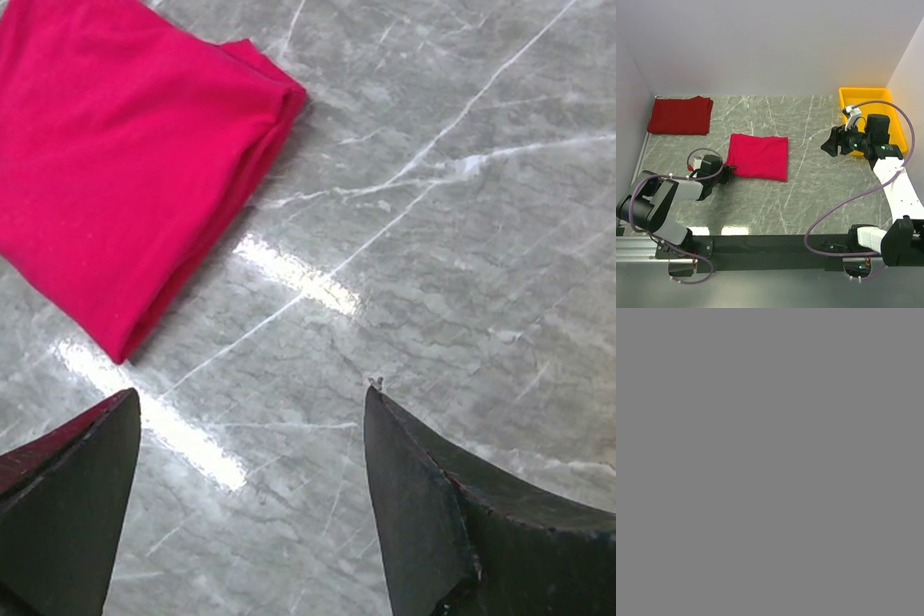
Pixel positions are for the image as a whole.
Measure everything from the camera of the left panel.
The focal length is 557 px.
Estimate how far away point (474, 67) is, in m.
0.337
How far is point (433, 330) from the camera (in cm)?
32.3
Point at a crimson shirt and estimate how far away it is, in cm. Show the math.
Position in the image: (103, 141)
Opposite edges: (5, 258), (188, 33)
Apparent size = √((188 − 5)² + (258 − 33)²) = 290 px
True size ≈ 20.2 cm
Depth = focal length × true size ÷ apparent size = 557 × 20.2 ÷ 290 = 38.8 cm
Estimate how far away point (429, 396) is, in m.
0.319
